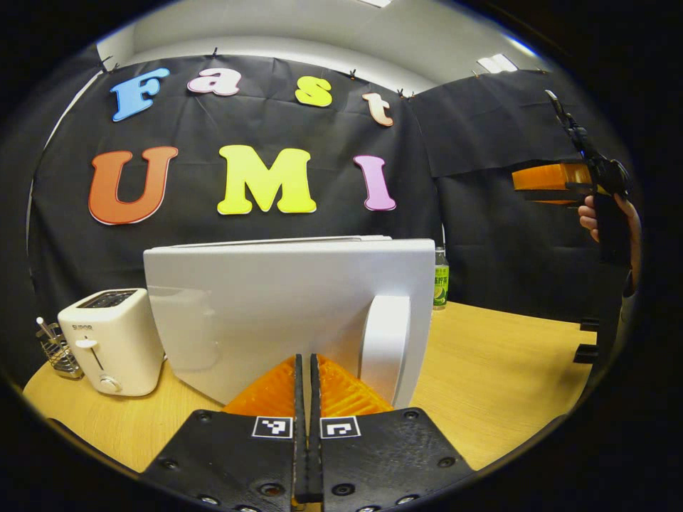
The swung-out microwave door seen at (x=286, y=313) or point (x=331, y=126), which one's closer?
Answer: The swung-out microwave door seen at (x=286, y=313).
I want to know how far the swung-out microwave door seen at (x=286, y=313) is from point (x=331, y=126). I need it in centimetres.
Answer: 96.3 centimetres.
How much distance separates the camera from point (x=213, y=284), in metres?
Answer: 0.159 metres.
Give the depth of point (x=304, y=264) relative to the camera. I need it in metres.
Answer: 0.141 metres.
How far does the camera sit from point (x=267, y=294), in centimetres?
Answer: 14.9 centimetres.
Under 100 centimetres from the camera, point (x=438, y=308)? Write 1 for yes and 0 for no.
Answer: 1
